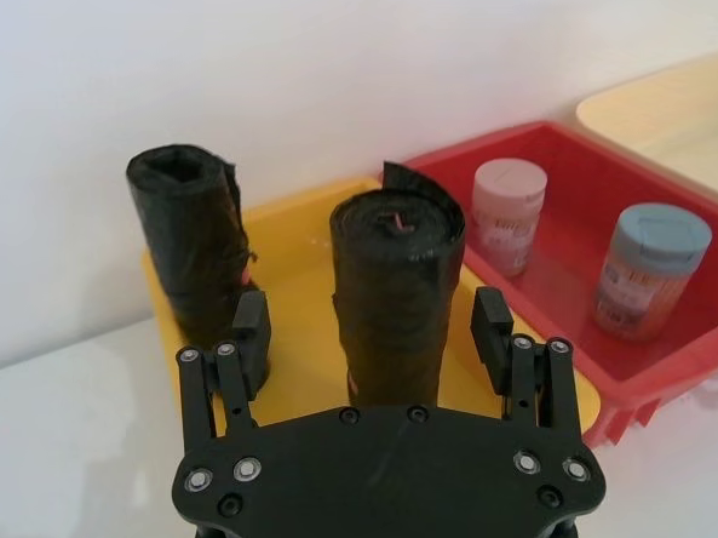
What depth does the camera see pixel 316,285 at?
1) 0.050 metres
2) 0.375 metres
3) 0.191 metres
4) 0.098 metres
2) 0.375 metres
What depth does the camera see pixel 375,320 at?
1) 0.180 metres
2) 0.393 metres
1) 0.180 metres
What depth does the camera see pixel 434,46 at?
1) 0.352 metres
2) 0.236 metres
1) 0.352 metres
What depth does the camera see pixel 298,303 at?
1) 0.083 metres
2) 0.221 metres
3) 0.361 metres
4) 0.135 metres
3) 0.361 metres
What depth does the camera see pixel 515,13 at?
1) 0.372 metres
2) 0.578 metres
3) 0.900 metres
1) 0.372 metres
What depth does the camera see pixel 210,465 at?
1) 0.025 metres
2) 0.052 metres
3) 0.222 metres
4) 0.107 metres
4) 0.107 metres
